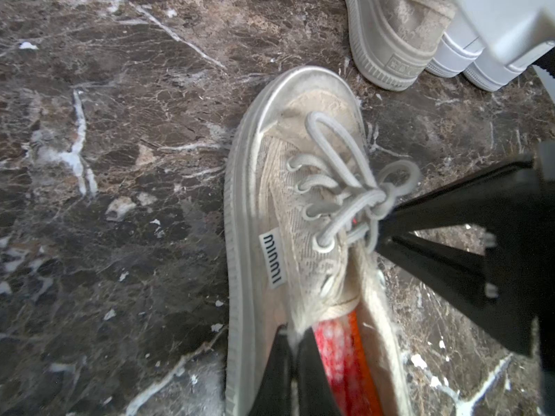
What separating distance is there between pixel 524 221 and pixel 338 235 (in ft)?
0.206

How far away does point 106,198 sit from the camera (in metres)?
0.153

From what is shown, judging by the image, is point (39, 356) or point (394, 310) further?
point (394, 310)

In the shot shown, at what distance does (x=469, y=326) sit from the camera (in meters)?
0.205

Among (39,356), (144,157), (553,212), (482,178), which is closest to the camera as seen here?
(553,212)

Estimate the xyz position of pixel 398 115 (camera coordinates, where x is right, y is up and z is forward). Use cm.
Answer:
(13.1, 9.5, 24.6)

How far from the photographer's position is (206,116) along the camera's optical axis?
18.5 cm

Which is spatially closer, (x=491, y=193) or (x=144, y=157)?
(x=491, y=193)

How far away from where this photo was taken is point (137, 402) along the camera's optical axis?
13.3 cm

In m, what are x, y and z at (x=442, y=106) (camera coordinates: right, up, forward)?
(0.201, 0.116, 0.272)

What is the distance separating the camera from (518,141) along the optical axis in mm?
299

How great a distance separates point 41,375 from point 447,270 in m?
0.211

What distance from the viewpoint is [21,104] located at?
0.501ft

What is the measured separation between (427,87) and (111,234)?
0.346 meters

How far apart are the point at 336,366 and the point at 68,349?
0.458ft

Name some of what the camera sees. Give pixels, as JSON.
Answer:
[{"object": "red-orange insole", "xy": [337, 352]}]

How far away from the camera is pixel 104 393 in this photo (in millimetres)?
131

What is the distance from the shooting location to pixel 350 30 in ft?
0.820
